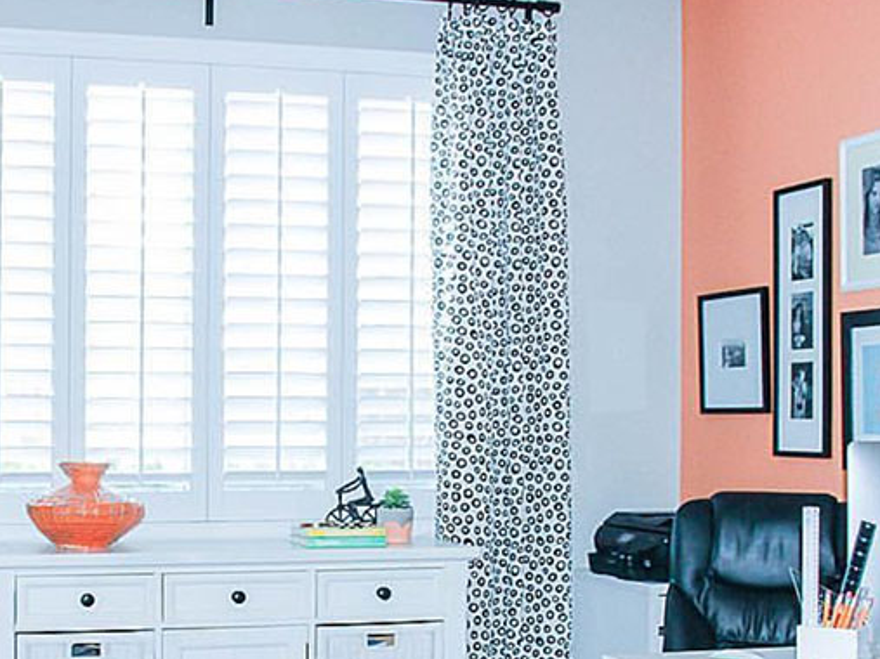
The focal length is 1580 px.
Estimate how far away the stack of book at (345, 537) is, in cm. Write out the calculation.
Opposite edges: (292, 536), (386, 536)
Real span ≈ 29.6 cm
Span in the image = 386 - 292 = 94 px
Distance from the camera = focal length * real span / span in the image = 1580 * 29.6 / 94 = 497.5 cm
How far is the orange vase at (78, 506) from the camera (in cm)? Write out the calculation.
Opposite edges: (58, 465), (122, 538)
Real span ≈ 29.1 cm
Span in the image = sqrt((122 - 58)^2 + (538 - 465)^2) = 97 px
Distance from the camera = focal length * real span / span in the image = 1580 * 29.1 / 97 = 474.0 cm
